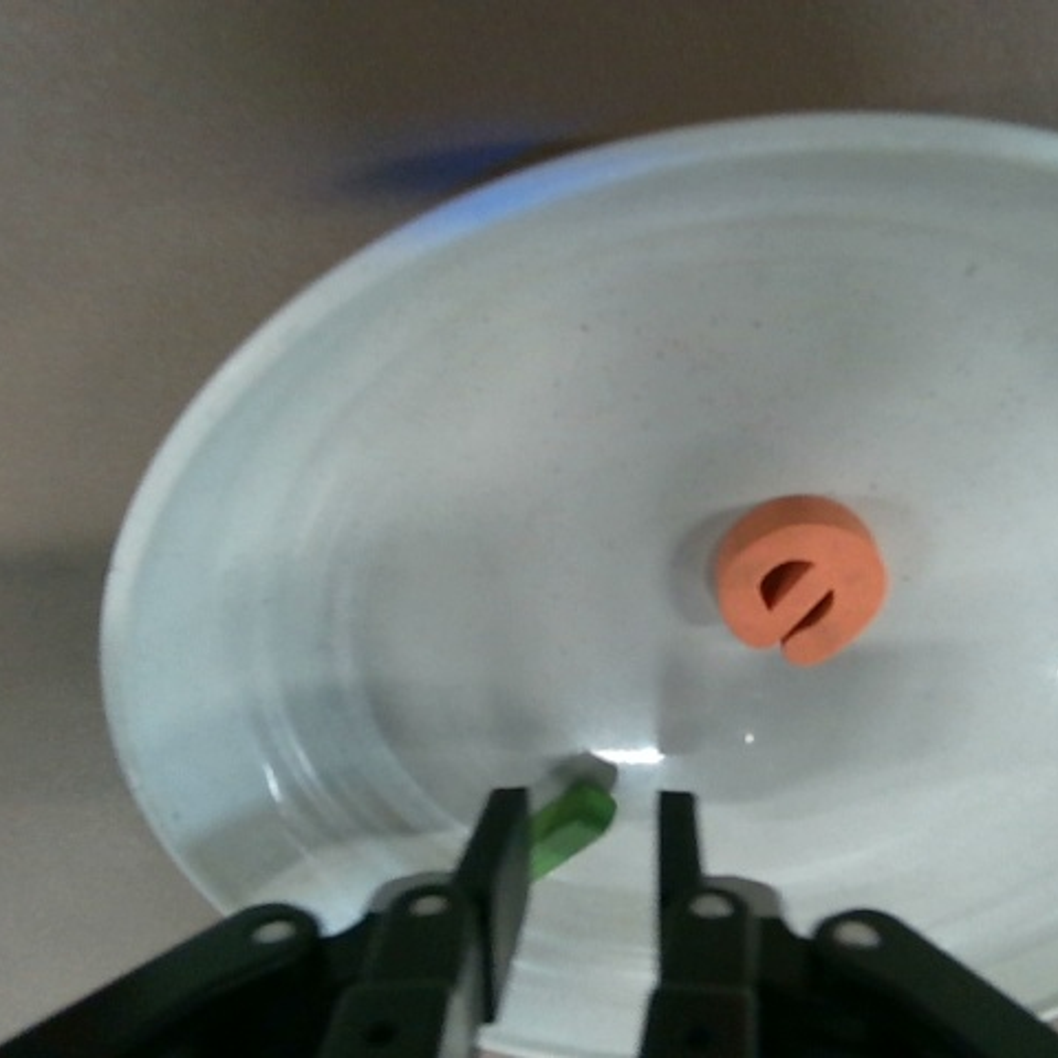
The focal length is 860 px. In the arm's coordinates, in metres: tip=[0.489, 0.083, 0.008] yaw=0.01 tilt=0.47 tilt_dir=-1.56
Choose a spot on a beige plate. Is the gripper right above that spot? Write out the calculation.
Beige plate: pixel (1001, 331)
Where the gripper would land: (597, 842)
Gap right in the image ≈ 0.058 m
Gap up in the image ≈ 0.099 m
Image right, in the arm's axes = (cos(yaw), sin(yaw)) = (cos(0.01), sin(0.01)) = (1.000, 0.010)
Image up, in the arm's axes = (-sin(yaw), cos(yaw)) = (-0.010, 1.000)
Move = gap right * image right + gap up * image up = 0.058 * (1.000, 0.010) + 0.099 * (-0.010, 1.000) = (0.057, 0.100) m
Goal = tip + move = (0.489, 0.083) + (0.057, 0.100) = (0.546, 0.183) m
Distance to move = sqrt(0.057^2 + 0.100^2) = 0.115 m
Lined up (within 0.02 m)? 0.115 >= 0.02, so no
